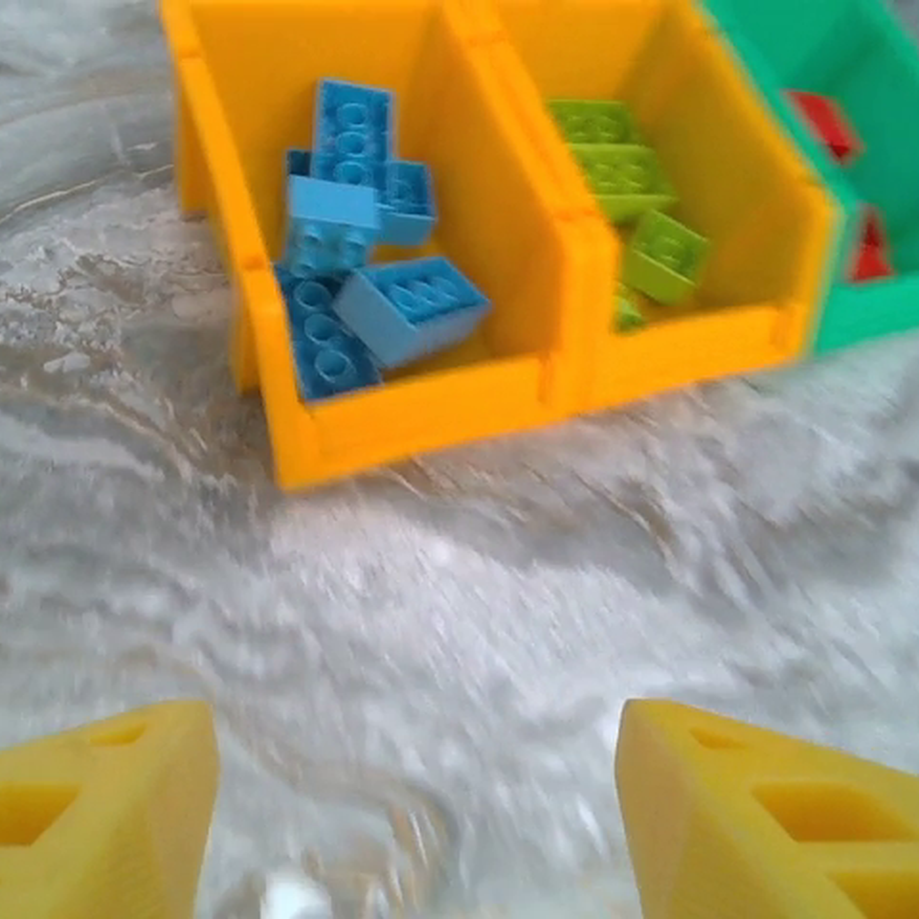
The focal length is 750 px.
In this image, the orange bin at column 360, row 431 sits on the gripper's left.
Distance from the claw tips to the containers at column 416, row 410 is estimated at 17.9 cm.
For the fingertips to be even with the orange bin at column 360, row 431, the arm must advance 16.8 cm.
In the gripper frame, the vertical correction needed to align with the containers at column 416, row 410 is 2.6 cm down.
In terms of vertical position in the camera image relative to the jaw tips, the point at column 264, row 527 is further up.
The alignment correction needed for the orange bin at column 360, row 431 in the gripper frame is 1.9 cm to the left and 3.1 cm down.
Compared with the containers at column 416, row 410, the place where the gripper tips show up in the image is lower.
